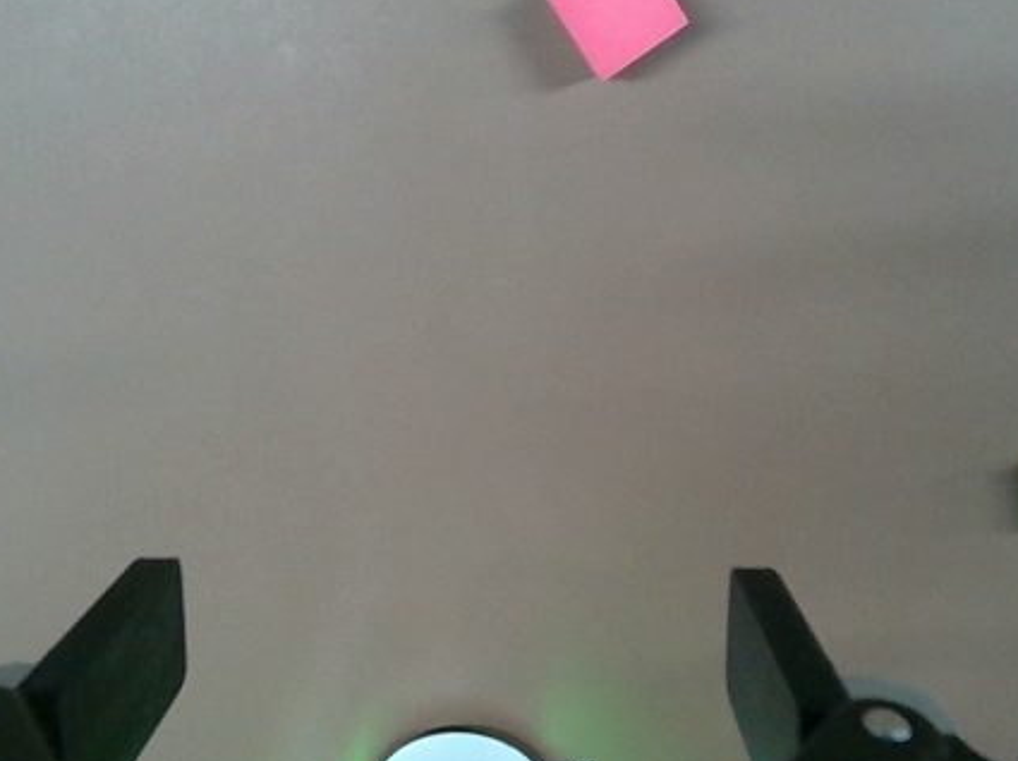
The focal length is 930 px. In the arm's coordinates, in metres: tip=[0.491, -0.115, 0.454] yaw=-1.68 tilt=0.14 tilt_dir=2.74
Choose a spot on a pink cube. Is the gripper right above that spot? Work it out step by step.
Pink cube: pixel (616, 8)
Where the gripper would land: (527, 209)
Gap right in the picture ≈ 0.055 m
Gap up in the picture ≈ 0.125 m
Picture right, in the arm's axes = (cos(yaw), sin(yaw)) = (cos(-1.68), sin(-1.68)) = (-0.109, -0.994)
Picture up, in the arm's axes = (-sin(yaw), cos(yaw)) = (0.994, -0.109)
Move = gap right · picture right + gap up · picture up = 0.055 · (-0.109, -0.994) + 0.125 · (0.994, -0.109) = (0.118, -0.068) m
Goal = tip + move = (0.491, -0.115) + (0.118, -0.068) = (0.609, -0.183) m
Distance to move = √(0.118² + (-0.068)²) = 0.136 m
Lined up (within 0.02 m)? 0.136 ≥ 0.02, so no
